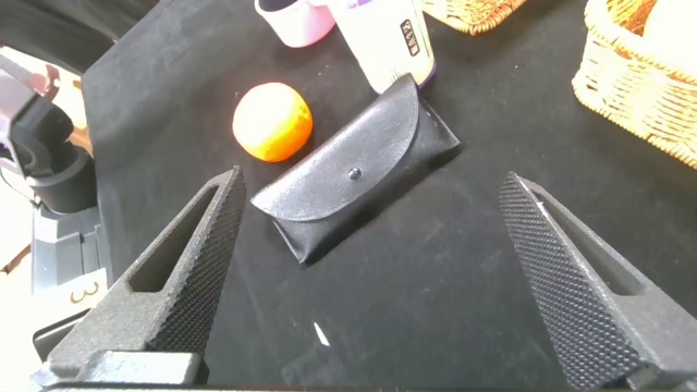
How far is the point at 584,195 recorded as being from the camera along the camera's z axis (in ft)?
0.752

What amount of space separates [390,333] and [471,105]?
19.2cm

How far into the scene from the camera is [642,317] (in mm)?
74

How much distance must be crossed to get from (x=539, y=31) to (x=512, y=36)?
2.1 cm

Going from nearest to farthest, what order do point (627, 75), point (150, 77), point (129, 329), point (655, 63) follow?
point (129, 329) → point (655, 63) → point (627, 75) → point (150, 77)

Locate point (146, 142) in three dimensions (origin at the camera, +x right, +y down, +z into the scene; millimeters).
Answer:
(-273, -79, 482)

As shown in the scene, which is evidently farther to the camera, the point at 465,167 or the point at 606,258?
the point at 465,167

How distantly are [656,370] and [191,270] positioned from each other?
0.330ft

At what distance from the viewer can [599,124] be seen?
0.243 meters

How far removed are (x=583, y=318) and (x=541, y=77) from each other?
0.247 metres

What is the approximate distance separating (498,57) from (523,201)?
234mm

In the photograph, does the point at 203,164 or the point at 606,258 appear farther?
the point at 203,164

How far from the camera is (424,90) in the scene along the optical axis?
31.8 cm

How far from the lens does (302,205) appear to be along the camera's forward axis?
0.935 feet

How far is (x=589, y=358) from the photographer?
0.271 feet

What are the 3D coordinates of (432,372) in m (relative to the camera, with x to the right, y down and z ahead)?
(0.056, 0.110, 0.224)

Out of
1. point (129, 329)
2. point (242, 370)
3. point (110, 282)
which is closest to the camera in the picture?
point (129, 329)

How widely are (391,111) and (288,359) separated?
0.208 m

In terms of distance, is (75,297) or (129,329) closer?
(129,329)

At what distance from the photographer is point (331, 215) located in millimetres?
277

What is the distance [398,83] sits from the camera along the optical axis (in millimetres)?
288

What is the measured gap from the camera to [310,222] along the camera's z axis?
0.282 m

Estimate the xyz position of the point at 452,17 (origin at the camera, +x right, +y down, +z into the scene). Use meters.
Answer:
(0.098, -0.166, 0.322)
